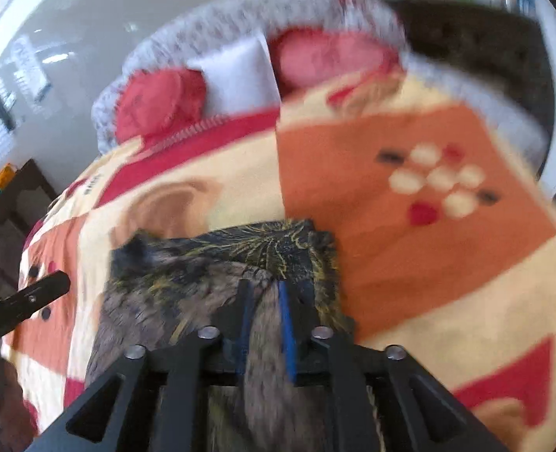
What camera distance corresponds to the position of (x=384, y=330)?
14.4cm

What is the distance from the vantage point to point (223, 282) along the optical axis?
158 millimetres

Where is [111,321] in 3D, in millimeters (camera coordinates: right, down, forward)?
(-148, 86, 164)

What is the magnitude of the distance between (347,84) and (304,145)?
0.812ft

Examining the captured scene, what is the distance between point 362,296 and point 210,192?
15.7 centimetres

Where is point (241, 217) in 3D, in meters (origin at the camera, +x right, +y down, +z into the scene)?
(-0.030, -0.007, 0.196)

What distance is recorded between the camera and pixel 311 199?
19.6 cm

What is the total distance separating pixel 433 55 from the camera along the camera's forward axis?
62.9cm

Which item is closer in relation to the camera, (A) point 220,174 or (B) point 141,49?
(A) point 220,174

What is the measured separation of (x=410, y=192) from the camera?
18.5cm

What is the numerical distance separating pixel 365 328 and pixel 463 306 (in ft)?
0.287

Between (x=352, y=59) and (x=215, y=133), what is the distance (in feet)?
1.645

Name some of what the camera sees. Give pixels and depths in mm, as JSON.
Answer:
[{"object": "small dark garment", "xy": [208, 275], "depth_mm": 166}]

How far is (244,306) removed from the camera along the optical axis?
89 millimetres

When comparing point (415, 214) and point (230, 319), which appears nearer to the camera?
point (230, 319)

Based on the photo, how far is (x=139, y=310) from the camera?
0.532ft

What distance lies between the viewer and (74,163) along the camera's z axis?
1.096m

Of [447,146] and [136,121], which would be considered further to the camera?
[136,121]
